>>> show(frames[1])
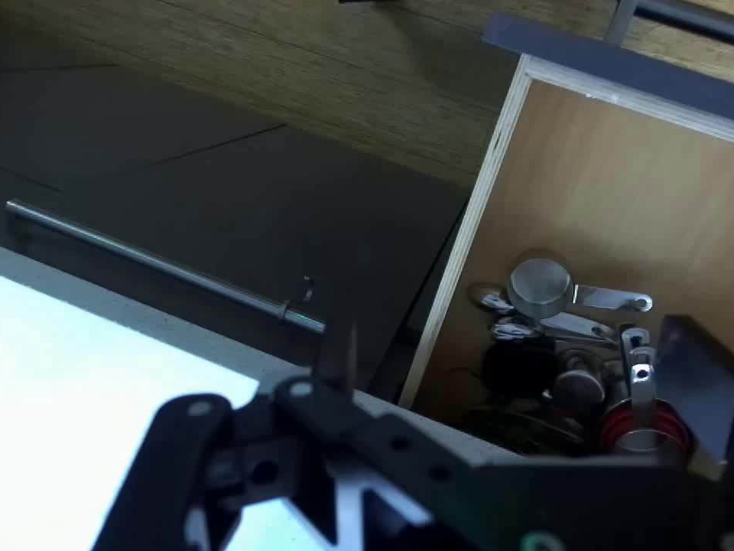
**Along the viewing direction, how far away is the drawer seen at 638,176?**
0.435 m

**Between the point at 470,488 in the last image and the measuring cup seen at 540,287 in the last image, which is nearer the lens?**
the point at 470,488 in the last image

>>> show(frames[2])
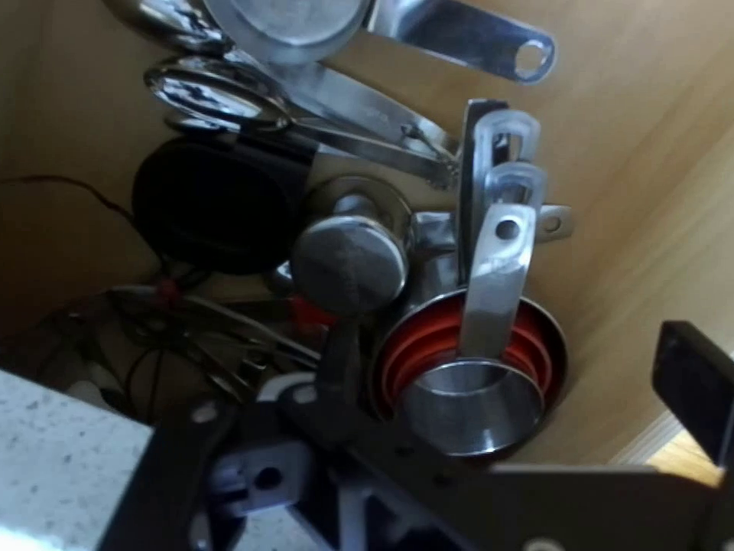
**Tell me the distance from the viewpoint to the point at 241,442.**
0.110 m

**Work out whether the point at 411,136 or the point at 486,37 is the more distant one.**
the point at 411,136

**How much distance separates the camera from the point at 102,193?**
0.238 m

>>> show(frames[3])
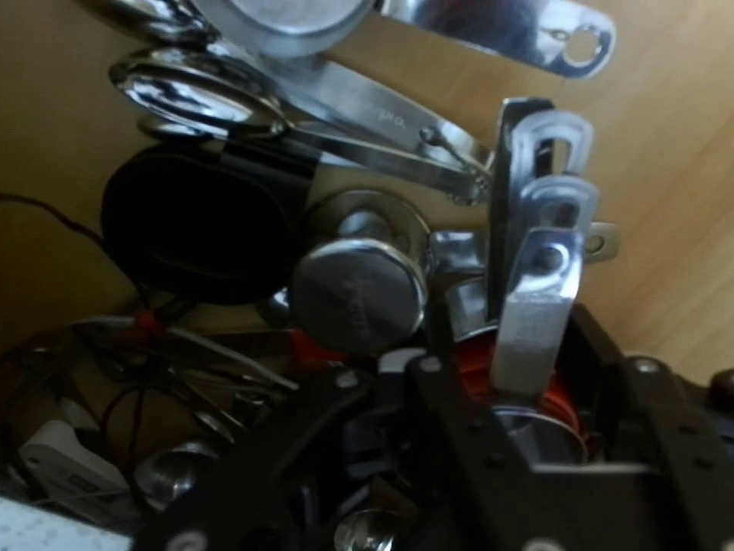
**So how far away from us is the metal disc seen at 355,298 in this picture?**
0.181 m

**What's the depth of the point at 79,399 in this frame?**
0.252 m

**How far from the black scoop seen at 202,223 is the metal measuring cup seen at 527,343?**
0.113 m

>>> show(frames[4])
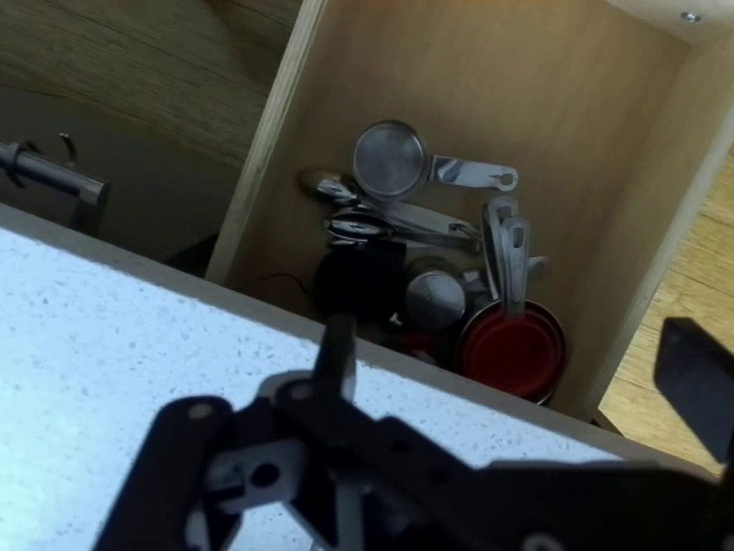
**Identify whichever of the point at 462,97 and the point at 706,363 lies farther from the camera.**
the point at 462,97

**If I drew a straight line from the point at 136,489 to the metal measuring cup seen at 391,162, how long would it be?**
0.328 m

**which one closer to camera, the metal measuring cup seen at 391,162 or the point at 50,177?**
the point at 50,177

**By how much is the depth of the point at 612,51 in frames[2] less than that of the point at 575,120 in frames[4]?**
0.200 m

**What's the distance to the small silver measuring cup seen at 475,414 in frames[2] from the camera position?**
0.229 m

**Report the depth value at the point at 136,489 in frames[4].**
0.089 m

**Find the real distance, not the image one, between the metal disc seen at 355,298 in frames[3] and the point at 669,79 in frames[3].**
0.122 m

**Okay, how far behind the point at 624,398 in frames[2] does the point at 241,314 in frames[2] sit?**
0.050 m

